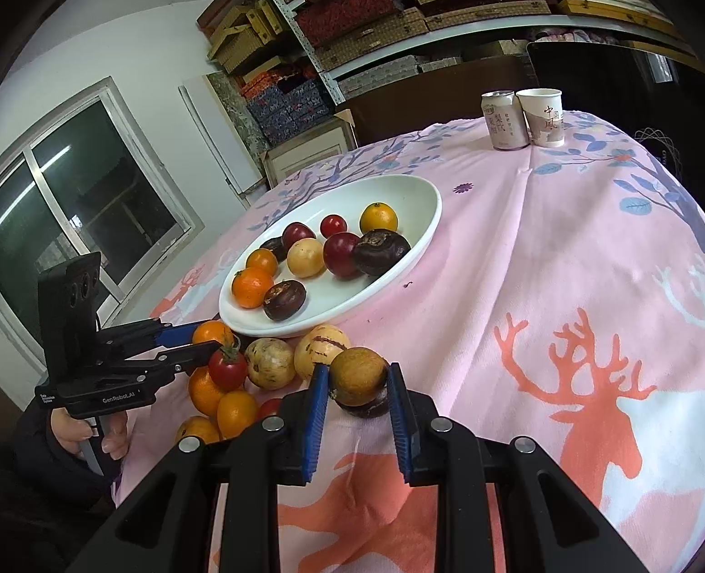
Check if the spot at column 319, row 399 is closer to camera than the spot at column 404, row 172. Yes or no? Yes.
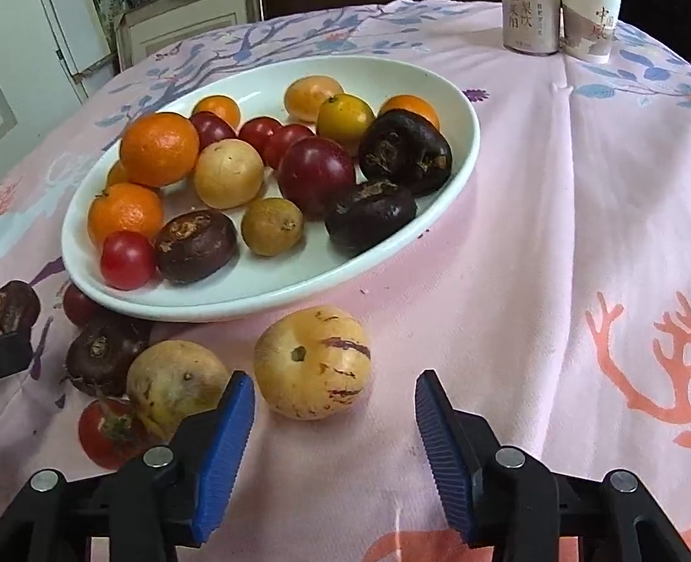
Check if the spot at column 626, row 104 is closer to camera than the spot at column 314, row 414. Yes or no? No.
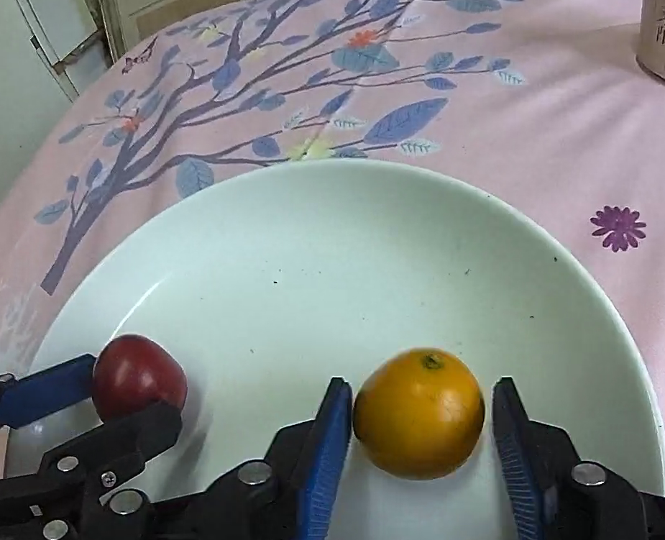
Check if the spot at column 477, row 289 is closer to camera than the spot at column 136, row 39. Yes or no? Yes.
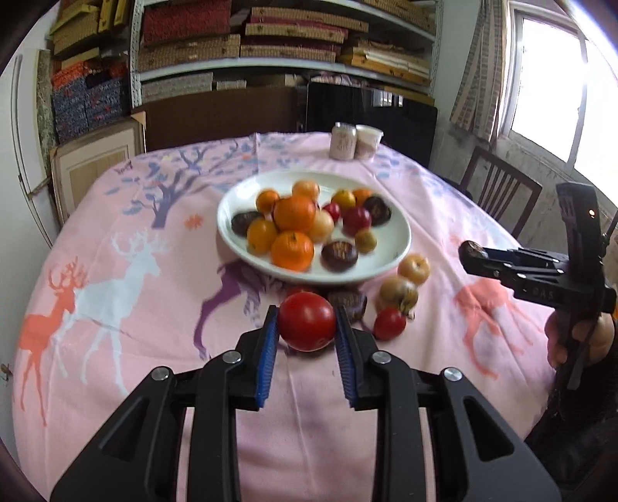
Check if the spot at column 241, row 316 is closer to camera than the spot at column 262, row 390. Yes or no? No.
